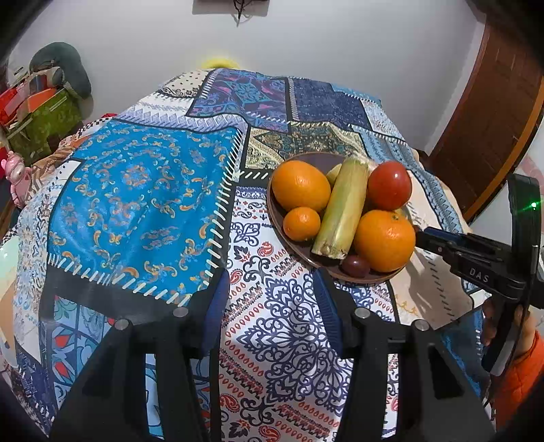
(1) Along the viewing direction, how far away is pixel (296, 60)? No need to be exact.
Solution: Depth: 100 cm.
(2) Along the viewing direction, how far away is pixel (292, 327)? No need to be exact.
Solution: Depth: 15 cm.
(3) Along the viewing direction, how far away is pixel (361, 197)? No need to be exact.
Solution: Depth: 19 cm.
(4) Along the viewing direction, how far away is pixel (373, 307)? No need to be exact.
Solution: Depth: 17 cm.
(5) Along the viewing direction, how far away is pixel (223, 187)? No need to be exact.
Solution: Depth: 23 cm.
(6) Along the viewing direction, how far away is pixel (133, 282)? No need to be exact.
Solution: Depth: 14 cm.
